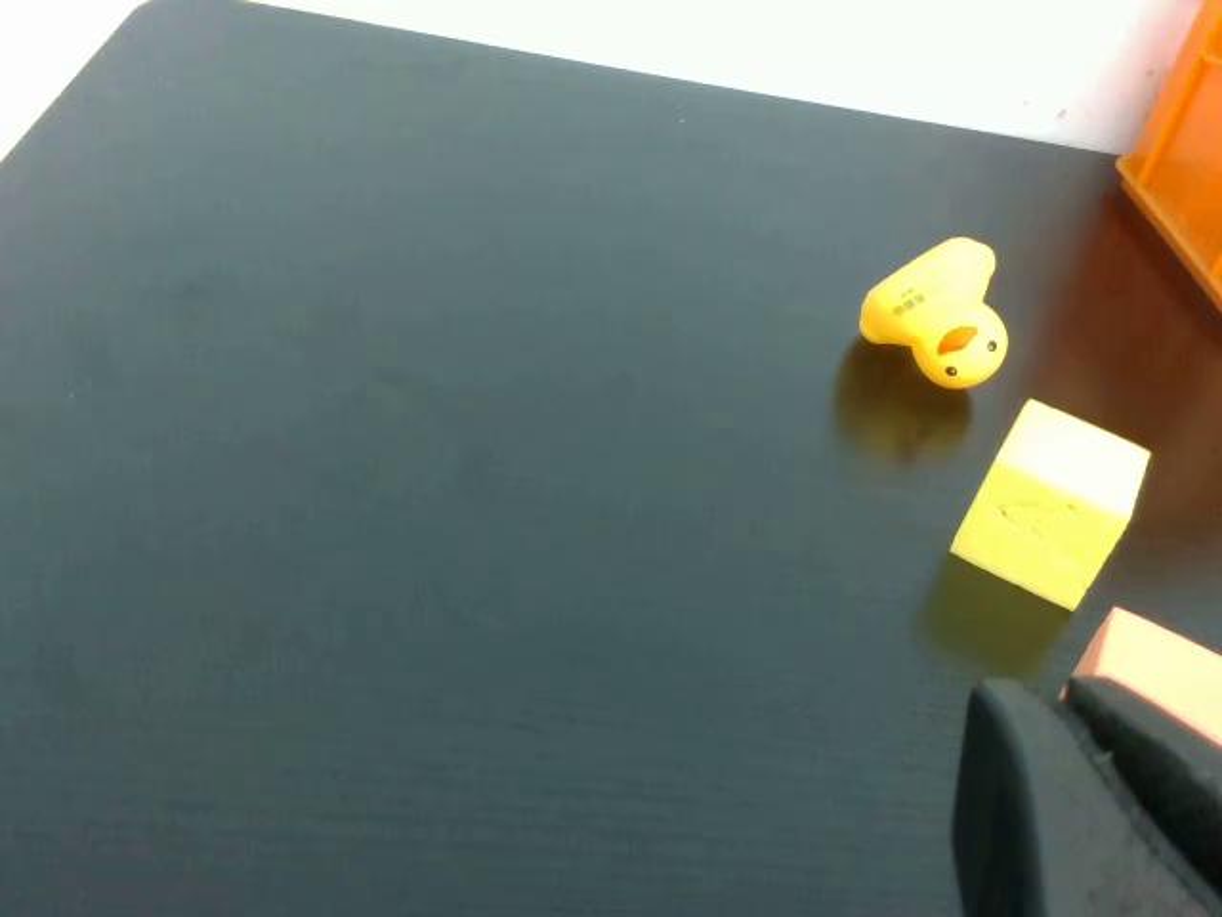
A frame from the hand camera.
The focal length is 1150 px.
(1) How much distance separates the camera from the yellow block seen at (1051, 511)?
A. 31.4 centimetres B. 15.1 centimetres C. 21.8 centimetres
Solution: A. 31.4 centimetres
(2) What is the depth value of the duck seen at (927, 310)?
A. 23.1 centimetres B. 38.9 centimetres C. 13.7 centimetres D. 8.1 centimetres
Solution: B. 38.9 centimetres
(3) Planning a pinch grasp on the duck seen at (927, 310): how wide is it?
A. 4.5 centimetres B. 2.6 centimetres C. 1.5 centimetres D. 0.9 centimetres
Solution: A. 4.5 centimetres
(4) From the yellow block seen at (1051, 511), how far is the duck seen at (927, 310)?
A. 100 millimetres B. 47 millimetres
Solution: A. 100 millimetres
